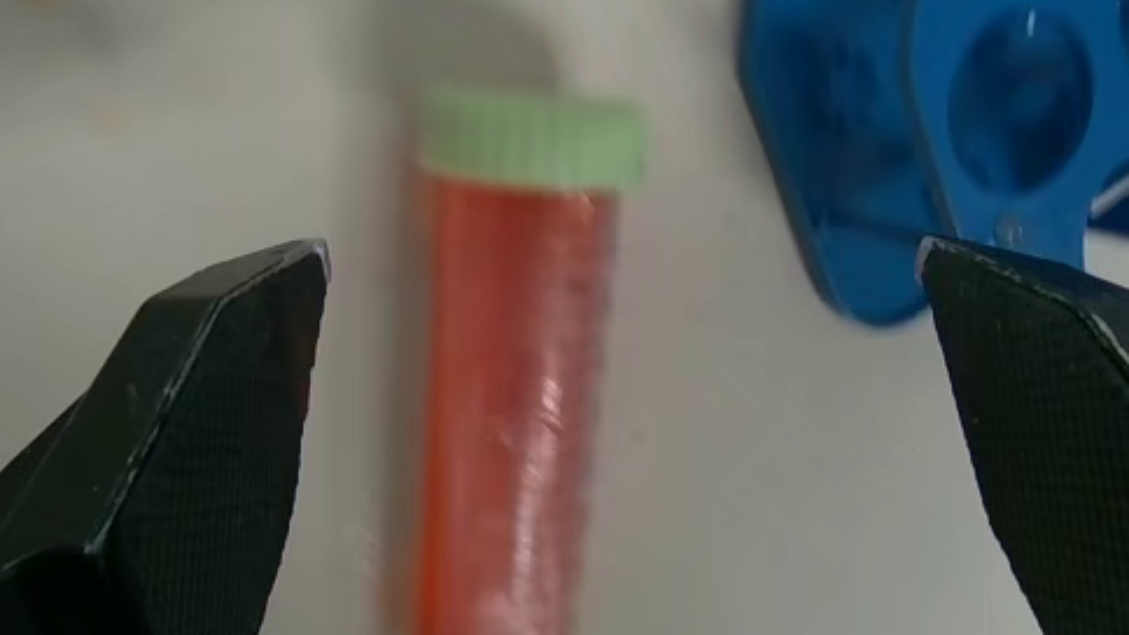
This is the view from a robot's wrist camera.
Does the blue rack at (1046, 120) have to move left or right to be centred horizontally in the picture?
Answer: Left
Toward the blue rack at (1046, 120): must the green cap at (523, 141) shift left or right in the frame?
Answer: Right
